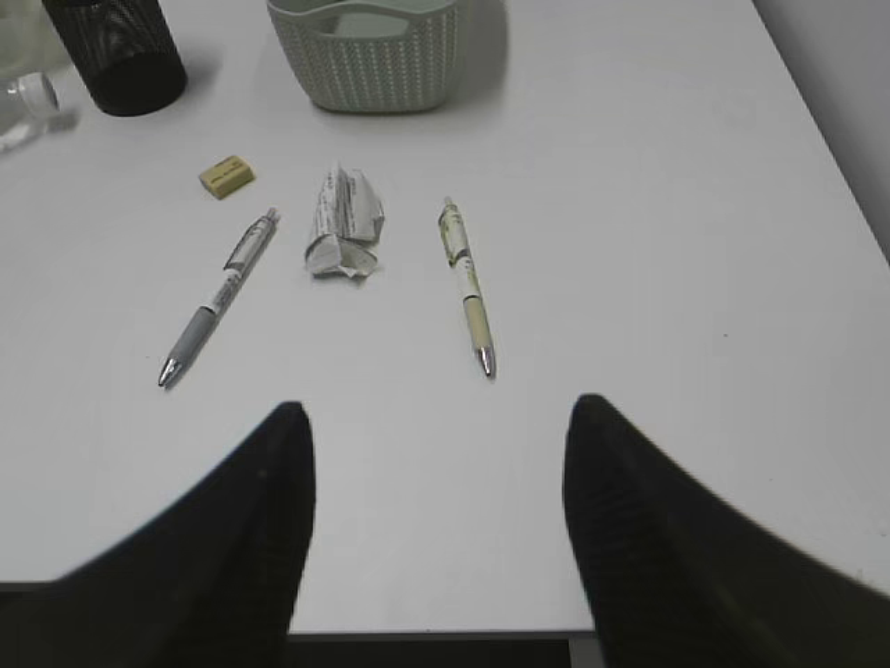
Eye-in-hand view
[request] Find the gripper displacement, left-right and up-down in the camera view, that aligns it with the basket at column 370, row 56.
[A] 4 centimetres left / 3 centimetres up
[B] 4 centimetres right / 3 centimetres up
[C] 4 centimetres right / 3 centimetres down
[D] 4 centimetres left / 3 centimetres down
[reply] A
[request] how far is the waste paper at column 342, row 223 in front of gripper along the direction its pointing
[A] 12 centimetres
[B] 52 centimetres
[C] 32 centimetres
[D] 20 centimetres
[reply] C
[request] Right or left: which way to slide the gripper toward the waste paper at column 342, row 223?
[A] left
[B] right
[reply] A
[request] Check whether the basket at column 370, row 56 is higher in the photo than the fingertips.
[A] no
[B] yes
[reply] B
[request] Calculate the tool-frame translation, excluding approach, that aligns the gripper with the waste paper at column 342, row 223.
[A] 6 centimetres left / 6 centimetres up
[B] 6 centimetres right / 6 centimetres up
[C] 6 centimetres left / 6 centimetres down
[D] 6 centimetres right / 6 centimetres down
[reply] C
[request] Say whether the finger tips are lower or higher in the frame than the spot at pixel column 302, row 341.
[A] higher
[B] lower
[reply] B
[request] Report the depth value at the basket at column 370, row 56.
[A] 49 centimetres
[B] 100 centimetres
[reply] A
